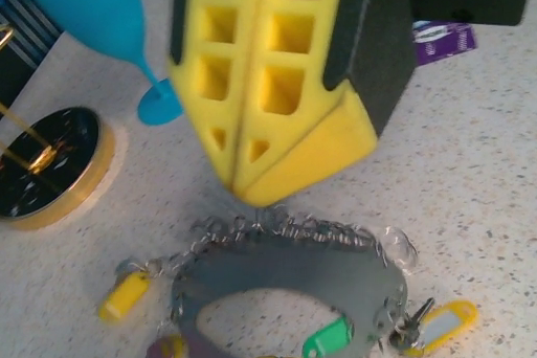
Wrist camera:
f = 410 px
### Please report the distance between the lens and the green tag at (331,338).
25.3 centimetres

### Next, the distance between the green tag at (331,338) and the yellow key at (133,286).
16.3 centimetres

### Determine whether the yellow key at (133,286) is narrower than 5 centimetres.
yes

